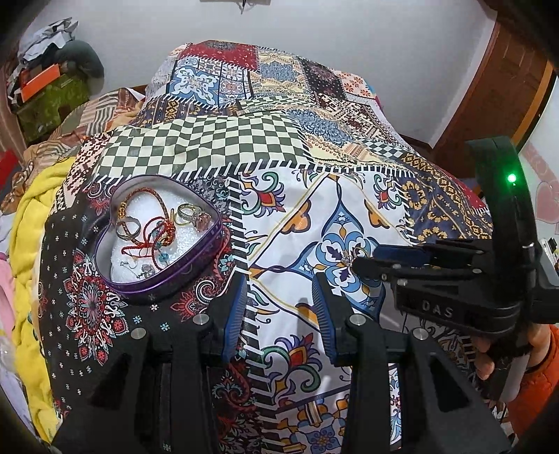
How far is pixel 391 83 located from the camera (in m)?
1.264

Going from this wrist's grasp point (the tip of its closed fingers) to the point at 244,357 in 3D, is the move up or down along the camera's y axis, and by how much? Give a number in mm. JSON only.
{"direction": "down", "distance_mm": 50}

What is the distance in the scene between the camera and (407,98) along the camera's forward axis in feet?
4.506

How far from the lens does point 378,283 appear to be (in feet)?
0.570

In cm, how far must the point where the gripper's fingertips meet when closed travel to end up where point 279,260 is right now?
3.8

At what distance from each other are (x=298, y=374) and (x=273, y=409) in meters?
0.030

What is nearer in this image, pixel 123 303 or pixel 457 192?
pixel 123 303

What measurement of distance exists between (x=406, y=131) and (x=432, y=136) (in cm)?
40.3

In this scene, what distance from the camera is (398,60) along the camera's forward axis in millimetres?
1073

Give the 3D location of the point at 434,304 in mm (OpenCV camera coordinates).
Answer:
(80, 41, 84)

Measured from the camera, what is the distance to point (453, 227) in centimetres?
20.2

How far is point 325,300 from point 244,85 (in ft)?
1.847

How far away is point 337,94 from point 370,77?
3.545ft

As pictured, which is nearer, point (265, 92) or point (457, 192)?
point (457, 192)

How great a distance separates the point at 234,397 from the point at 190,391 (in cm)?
7.9

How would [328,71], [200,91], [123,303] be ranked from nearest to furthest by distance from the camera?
1. [123,303]
2. [200,91]
3. [328,71]

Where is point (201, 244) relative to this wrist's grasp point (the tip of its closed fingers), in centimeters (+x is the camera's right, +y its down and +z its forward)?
(-5.2, -2.2, 0.5)

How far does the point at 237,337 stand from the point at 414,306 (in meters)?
0.093

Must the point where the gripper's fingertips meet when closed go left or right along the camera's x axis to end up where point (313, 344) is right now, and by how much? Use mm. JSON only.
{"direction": "right", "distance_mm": 24}

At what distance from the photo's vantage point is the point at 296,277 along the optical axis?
0.536 ft

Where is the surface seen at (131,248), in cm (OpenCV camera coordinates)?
(-10.6, 1.7, 12.7)

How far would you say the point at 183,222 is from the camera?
5.88 inches

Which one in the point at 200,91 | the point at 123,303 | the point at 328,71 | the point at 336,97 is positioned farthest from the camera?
the point at 328,71

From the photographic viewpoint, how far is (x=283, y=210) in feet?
0.642

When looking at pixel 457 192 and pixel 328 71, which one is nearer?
pixel 457 192

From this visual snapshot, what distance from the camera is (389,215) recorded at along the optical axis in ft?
0.729

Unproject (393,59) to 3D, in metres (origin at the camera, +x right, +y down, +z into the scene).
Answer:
(0.851, -1.238, 1.078)
